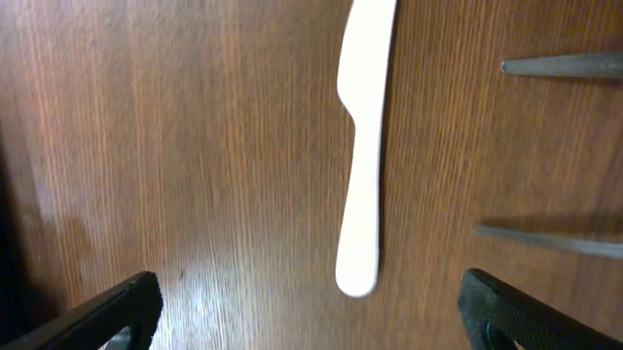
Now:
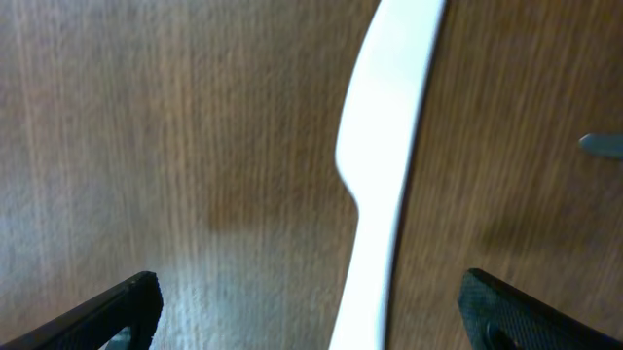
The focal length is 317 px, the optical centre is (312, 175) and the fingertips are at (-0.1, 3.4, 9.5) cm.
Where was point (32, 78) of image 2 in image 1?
[138, 51]
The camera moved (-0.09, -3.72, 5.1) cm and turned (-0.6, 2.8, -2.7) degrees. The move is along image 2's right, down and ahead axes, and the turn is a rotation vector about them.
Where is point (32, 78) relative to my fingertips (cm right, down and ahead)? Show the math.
In image 1: (138, 51)
Lens distortion: small
With the camera's turn undone = (138, 51) rotated by (0.6, -2.8, 2.7) degrees = (123, 35)
Disparity in x = 123 - 32 = 91 px
Pixels from centre = 123 - 312 = -189 px
Depth = (focal length × move right - pixels from centre × move ahead) / disparity = (317 × (-0.09) - (-189) × 5.1) / 91 = (-28.53 - (-963.9)) / 91 = 935.37 / 91 = 10.3 cm
Right of the camera = (x - centre x) × depth / focal length = (32 - 312) × 10.3 / 317 = -9.1 cm
Down from the camera = (y - centre y) × depth / focal length = (78 - 175) × 10.3 / 317 = -3.2 cm
Offset = (right, down, depth) - fingertips = (-9.1, -3.2, 10.3) - (-0.1, 3.4, 9.5) = (-9.0, -6.6, 0.8) cm
Would closing now pinch that exact spot? no
